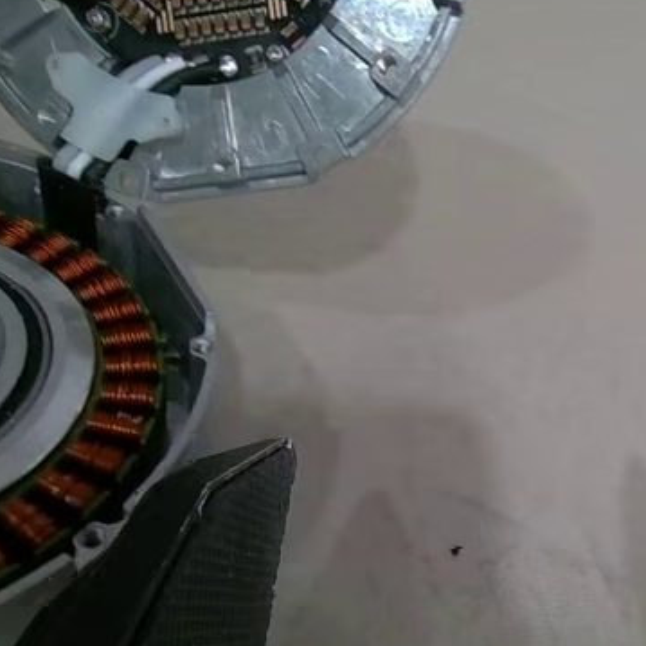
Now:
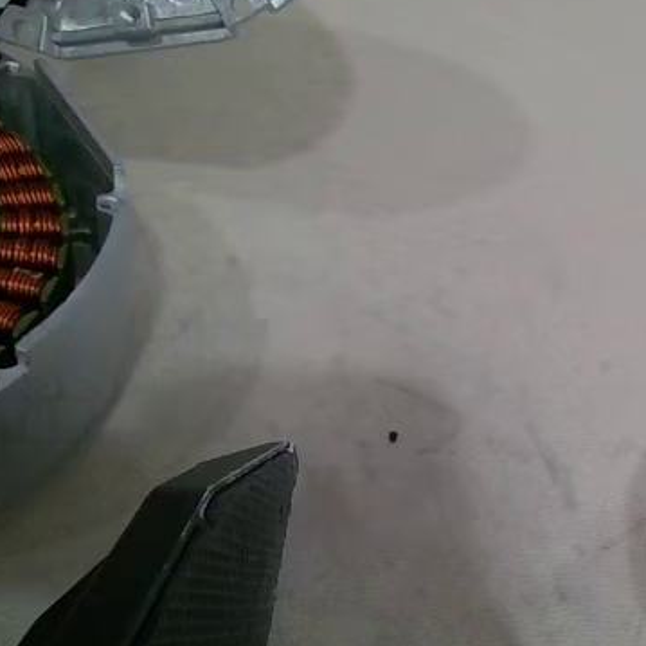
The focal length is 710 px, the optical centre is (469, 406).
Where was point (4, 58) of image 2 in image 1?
[110, 203]
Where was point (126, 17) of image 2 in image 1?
[219, 167]
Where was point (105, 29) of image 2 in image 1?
[199, 177]
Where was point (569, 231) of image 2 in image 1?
[628, 323]
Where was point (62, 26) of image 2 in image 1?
[161, 174]
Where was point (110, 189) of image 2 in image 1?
[202, 331]
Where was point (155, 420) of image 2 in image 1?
hidden
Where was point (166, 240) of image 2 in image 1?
[246, 352]
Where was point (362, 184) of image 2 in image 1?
[428, 284]
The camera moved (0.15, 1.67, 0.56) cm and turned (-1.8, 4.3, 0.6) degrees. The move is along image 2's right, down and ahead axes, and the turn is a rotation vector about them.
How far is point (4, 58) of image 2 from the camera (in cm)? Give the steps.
Match in image 1: (110, 203)
Lens distortion: too large to triangulate
Depth by eye: about 11.1 cm
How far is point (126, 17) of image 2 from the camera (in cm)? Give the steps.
Match in image 1: (219, 167)
Lens distortion: too large to triangulate
Depth by eye: about 10.9 cm
